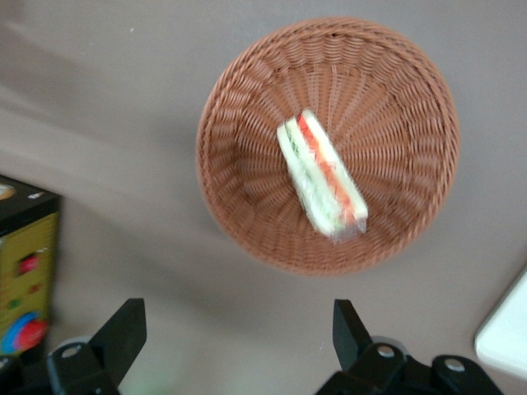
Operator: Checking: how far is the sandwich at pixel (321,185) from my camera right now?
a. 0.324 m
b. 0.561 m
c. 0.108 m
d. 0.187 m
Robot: a
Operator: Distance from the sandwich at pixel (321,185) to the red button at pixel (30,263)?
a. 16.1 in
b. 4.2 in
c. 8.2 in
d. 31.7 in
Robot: a
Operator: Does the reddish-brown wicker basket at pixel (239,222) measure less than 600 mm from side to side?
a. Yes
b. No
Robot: a
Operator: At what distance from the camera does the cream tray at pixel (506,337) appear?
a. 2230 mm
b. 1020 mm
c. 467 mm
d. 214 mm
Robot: c
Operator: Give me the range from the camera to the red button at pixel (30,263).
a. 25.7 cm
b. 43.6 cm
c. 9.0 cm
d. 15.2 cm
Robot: b
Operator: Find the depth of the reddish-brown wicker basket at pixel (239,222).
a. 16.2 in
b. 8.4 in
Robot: a
